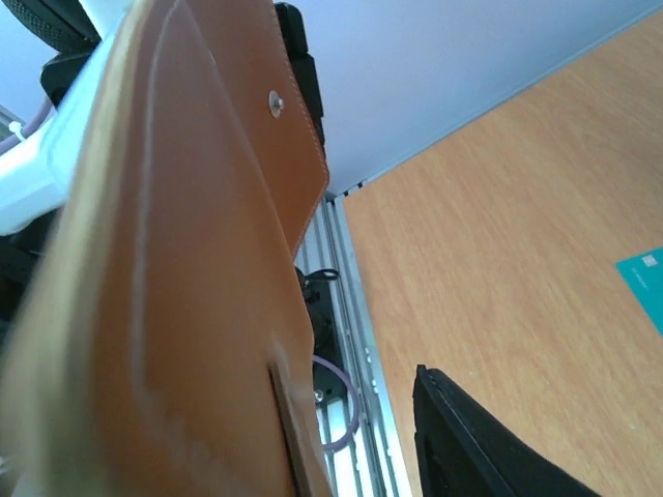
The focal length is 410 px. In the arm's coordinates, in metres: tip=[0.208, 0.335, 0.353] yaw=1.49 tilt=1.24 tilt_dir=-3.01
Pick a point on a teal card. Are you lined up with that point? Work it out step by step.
Teal card: pixel (640, 271)
Going straight down, the gripper lands: below the picture
Error right in the picture ≈ 0.141 m
Error up in the picture ≈ 0.200 m
Picture right, in the arm's axes = (cos(yaw), sin(yaw)) = (cos(1.49), sin(1.49)) = (0.081, 0.997)
Picture up, in the arm's axes = (-sin(yaw), cos(yaw)) = (-0.997, 0.081)
Move = error right × picture right + error up × picture up = 0.141 × (0.081, 0.997) + 0.200 × (-0.997, 0.081) = (-0.188, 0.157) m
New position = tip + move = (0.208, 0.335) + (-0.188, 0.157) = (0.020, 0.492) m
Length of the move = √((-0.188)² + 0.157²) = 0.245 m
Lined up (within 0.02 m)? 0.245 ≥ 0.02, so no
